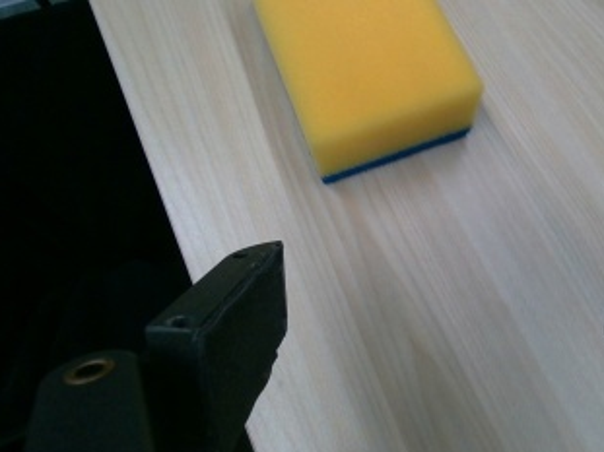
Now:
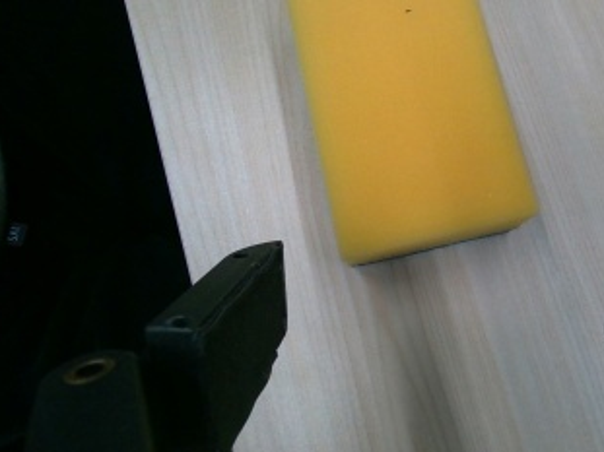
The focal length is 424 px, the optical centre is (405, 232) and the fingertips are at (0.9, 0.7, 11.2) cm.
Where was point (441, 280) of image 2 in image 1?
[415, 192]
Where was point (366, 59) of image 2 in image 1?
out of view
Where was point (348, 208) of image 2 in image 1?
[315, 103]
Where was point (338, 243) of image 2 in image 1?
[308, 148]
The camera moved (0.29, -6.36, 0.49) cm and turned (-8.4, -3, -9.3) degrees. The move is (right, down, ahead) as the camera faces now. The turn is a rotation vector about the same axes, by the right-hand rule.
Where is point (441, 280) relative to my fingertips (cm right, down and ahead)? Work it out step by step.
In image 1: (415, 192)
Lens distortion: small
Without the rotation = (415, 192) rotated by (8.4, 3, 9.3) degrees = (449, 132)
Disparity in y = 132 - 280 = -148 px
Pixels from centre = 132 - 232 = -100 px
Depth = (focal length × move down - pixels from centre × move ahead) / disparity = (424 × (-6.36) - (-100) × 0.49) / (-148) = (-2696.64 - (-49)) / (-148) = -2647.64 / (-148) = 17.9 cm
Right of the camera = (x - centre x) × depth / focal length = (441 - 405) × 17.9 / 424 = 1.5 cm
Down from the camera = (y - centre y) × depth / focal length = (280 - 232) × 17.9 / 424 = 2.0 cm
From the fingertips = (right, down, depth) - fingertips = (1.5, 2.0, 17.9) - (0.9, 0.7, 11.2) = (0.6, 1.3, 6.7) cm
Would the fingertips close on that exact spot? no
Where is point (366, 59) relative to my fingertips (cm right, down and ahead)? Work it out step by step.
In image 1: out of view, so can't triangulate
Depth by eye ≈ 14.8 cm
Right of the camera = (x - centre x) × depth / focal length = (366 - 405) × 14.8 / 424 = -1.4 cm
Down from the camera = (y - centre y) × depth / focal length = (59 - 232) × 14.8 / 424 = -6.0 cm
From the fingertips = (right, down, depth) - fingertips = (-1.4, -6.0, 14.8) - (0.9, 0.7, 11.2) = (-2.3, -6.7, 3.6) cm
Would the fingertips close on that exact spot? no
